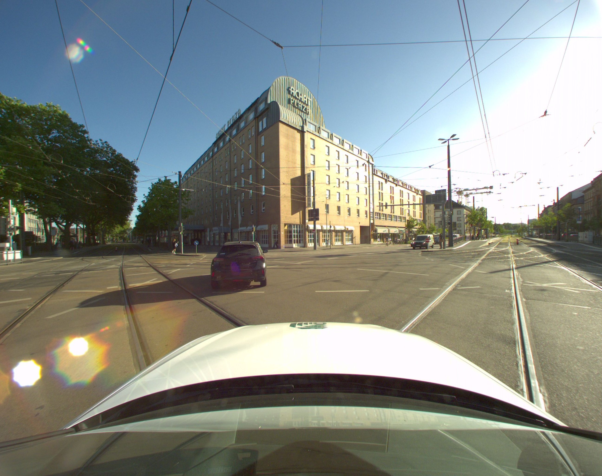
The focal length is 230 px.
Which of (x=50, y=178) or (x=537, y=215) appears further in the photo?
(x=537, y=215)

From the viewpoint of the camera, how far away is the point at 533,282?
269 inches

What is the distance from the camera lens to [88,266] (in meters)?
16.2

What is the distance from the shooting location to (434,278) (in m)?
7.91

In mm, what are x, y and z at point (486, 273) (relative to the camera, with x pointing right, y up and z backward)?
(6845, -1382, -8518)

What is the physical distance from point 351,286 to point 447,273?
454 cm

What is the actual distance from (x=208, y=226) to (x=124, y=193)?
2073cm

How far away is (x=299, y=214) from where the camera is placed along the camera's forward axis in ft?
121

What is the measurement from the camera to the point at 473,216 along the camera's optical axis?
40.0m

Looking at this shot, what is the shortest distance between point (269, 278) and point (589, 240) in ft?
130

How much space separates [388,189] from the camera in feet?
208

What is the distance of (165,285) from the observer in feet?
26.0

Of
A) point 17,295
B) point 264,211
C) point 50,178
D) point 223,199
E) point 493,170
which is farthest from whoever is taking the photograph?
point 223,199

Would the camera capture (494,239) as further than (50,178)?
Yes

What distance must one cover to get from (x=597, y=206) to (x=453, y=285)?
321ft

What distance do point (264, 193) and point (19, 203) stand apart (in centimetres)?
2630

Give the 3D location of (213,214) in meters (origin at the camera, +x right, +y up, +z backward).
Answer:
(-23.33, 5.52, -57.07)

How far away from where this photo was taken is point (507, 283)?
22.5 ft

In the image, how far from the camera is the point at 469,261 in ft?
40.6

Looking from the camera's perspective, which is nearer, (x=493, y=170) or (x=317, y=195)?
(x=493, y=170)

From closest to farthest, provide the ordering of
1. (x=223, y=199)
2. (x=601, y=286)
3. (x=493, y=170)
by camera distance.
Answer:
(x=601, y=286), (x=493, y=170), (x=223, y=199)

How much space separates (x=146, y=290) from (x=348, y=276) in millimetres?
6979

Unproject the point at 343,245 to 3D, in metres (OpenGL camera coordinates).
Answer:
(7.74, -1.75, -45.84)
